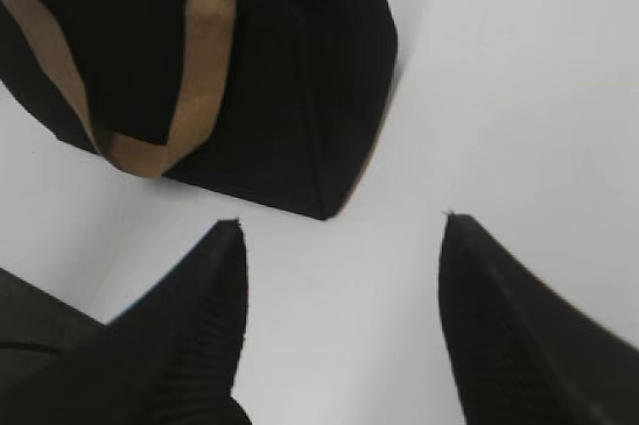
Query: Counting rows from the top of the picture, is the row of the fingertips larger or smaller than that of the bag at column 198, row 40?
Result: larger
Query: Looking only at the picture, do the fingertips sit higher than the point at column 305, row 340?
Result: yes
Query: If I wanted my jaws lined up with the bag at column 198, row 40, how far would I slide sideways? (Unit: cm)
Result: left: 7.6 cm
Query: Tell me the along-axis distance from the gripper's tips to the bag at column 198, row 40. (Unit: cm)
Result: 21.4 cm
